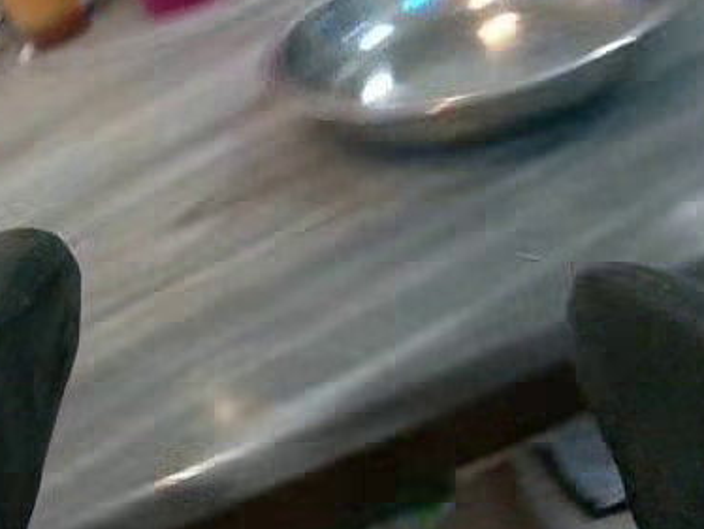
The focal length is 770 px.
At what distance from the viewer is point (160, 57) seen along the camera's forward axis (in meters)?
0.438

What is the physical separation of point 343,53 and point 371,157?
7.7 centimetres

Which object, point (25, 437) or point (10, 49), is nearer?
point (25, 437)

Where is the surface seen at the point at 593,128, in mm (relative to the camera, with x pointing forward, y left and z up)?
(244, -75, 43)

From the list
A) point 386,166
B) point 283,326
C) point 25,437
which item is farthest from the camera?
point 386,166

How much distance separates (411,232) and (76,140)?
220 mm

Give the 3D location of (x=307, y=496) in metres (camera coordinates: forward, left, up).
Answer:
(0.199, 0.012, -0.059)

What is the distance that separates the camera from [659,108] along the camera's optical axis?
242 millimetres

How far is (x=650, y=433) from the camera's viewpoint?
86 mm

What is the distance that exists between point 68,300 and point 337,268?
13.7 centimetres

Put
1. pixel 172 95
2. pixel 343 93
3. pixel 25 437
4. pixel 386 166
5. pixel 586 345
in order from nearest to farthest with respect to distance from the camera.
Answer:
pixel 25 437, pixel 586 345, pixel 386 166, pixel 343 93, pixel 172 95

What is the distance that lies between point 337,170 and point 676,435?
200 mm

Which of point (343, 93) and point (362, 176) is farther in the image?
point (343, 93)

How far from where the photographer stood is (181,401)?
0.666ft

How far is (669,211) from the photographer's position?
0.207 m

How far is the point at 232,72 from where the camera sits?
37.8 cm

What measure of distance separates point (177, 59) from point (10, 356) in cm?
37.9

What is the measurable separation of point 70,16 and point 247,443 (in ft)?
1.453

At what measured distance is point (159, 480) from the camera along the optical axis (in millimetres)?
187

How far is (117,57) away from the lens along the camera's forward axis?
1.528ft

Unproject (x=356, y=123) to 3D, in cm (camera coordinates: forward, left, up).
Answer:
(25.2, -0.1, 4.7)

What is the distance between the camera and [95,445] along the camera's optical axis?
200 mm

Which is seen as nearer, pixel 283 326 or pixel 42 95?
pixel 283 326
